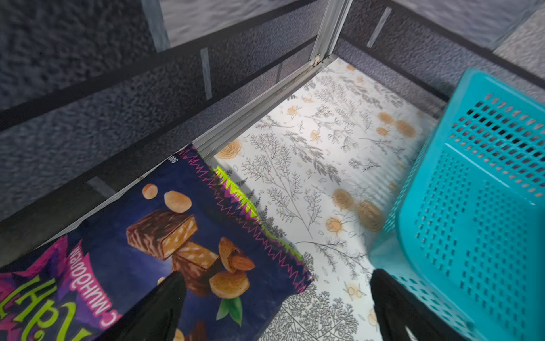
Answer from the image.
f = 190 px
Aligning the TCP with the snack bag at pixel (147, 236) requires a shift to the left.
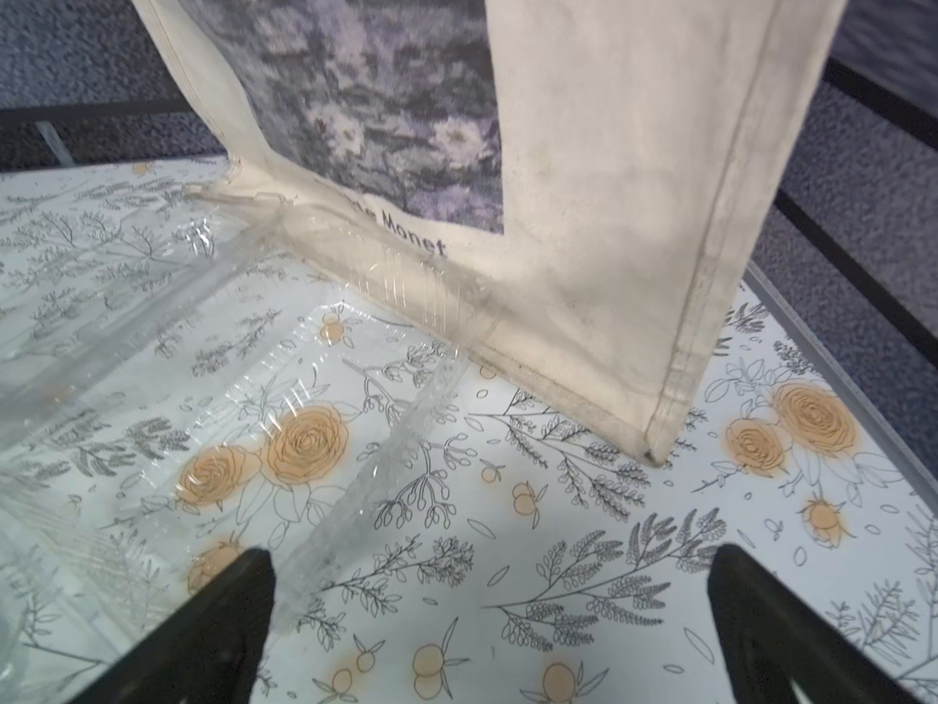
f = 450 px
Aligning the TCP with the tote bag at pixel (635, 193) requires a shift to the right.
